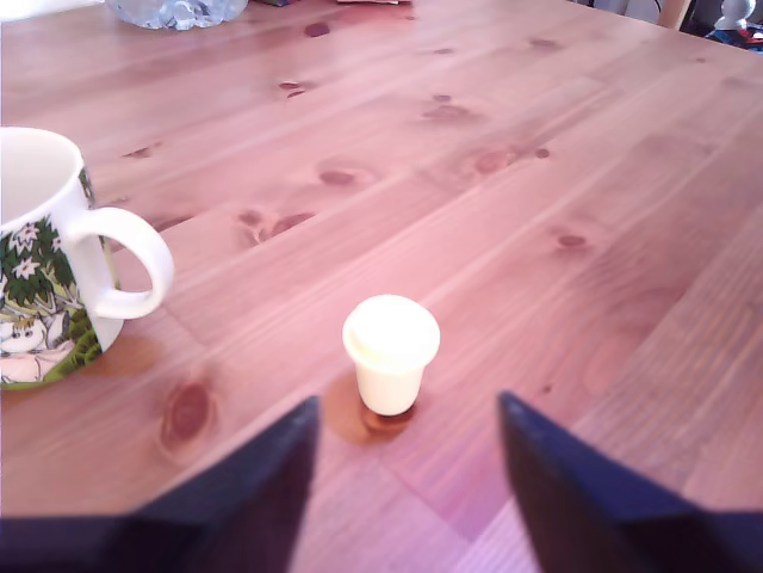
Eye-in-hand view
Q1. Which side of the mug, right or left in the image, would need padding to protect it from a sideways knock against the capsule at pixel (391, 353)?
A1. Right

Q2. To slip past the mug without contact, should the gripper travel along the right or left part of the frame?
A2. Right

